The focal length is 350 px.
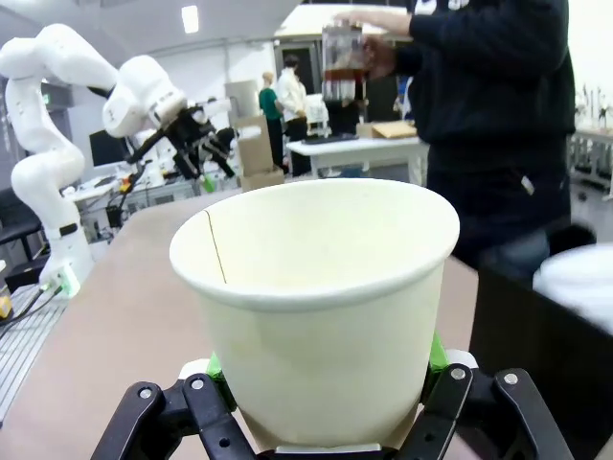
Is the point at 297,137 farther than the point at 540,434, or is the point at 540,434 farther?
the point at 297,137

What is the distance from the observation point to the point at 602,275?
0.143m

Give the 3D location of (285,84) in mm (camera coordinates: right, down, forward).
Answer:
(-265, -1934, 4118)

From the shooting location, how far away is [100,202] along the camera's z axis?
2198 millimetres

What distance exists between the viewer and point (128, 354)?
1.162ft

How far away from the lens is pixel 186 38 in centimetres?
491.8

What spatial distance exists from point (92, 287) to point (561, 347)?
642 mm

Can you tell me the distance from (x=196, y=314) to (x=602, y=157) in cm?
552.8

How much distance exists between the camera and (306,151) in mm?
1853

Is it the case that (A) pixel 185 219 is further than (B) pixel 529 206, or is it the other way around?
(A) pixel 185 219

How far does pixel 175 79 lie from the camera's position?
5.611 metres

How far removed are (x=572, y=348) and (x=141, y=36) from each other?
552.2cm

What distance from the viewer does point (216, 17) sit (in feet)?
13.522

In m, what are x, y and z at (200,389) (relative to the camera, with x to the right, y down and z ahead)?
(-0.032, 0.046, 0.095)

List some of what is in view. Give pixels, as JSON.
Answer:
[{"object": "white paper cup", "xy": [316, 287]}]

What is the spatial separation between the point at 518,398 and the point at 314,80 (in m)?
6.926

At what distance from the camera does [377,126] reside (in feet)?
6.531
